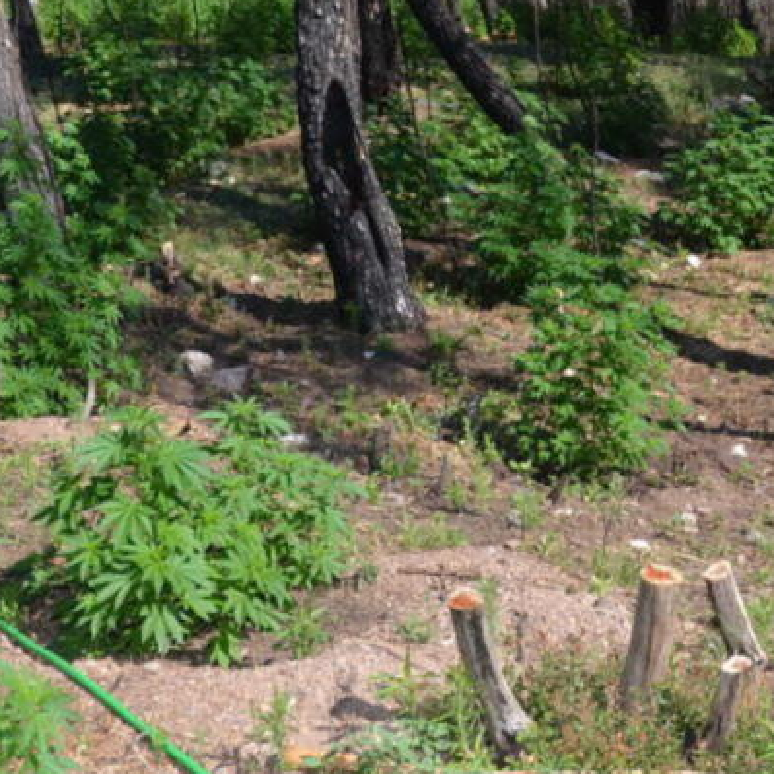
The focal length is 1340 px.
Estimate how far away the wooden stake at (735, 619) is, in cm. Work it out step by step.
Opposite edges: (715, 561), (756, 664)
Real size ≈ 35.6 cm
Apparent size = √((756 - 715)² + (664 - 561)²) = 111 px
Distance = focal length · real size / apparent size = 1340 · 35.6 / 111 = 429.8 cm
